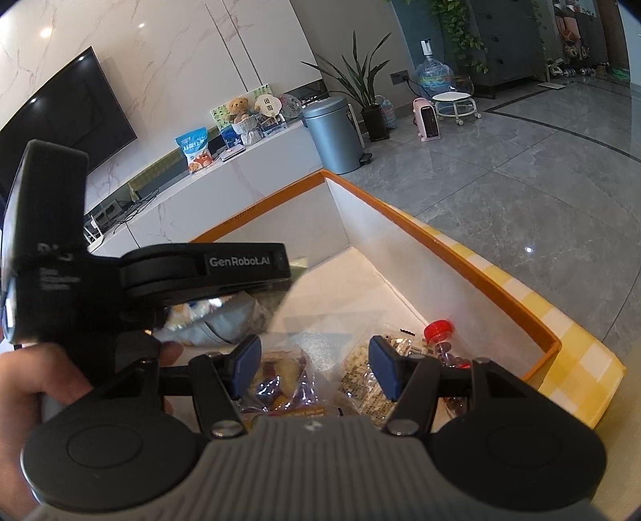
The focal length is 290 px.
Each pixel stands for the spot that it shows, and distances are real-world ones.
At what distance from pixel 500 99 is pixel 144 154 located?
8.474 ft

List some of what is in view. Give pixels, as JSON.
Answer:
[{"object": "cracker bag", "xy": [357, 381]}, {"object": "box", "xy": [441, 241]}]

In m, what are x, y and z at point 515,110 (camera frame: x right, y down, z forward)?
(1.410, -1.137, 1.558)

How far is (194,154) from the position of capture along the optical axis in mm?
1568

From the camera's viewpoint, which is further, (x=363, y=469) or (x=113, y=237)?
(x=113, y=237)

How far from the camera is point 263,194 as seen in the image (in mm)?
1652

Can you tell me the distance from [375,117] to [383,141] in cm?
16.4

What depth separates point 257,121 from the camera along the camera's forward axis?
1.56 metres

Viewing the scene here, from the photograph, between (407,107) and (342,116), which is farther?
(407,107)

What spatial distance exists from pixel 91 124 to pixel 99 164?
9.68 inches

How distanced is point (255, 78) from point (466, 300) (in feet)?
6.05

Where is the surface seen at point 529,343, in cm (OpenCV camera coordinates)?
(11.1, 3.8, 12.5)

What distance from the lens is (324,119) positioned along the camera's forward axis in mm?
1373

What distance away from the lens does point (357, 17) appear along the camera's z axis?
148.8 cm

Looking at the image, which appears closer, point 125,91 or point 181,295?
point 181,295

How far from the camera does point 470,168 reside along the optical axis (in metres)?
1.19

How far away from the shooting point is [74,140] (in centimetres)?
117.6

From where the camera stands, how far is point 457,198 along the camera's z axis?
107.5 cm
